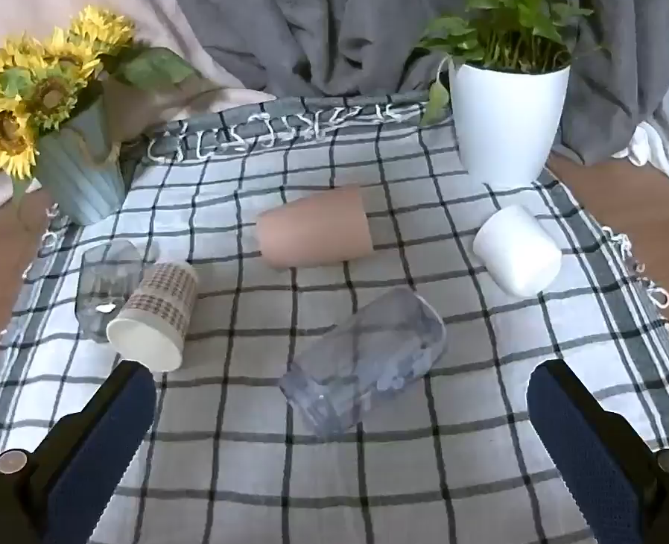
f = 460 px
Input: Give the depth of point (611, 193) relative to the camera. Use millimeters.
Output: 480 mm.
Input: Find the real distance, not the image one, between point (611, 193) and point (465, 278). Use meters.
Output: 0.240 m.
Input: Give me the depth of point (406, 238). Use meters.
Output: 0.473 m.
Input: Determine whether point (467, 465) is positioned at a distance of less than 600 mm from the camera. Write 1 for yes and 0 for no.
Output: 1
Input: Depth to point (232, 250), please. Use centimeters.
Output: 49.6 cm.
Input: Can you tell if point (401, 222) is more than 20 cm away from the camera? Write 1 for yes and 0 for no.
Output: 1
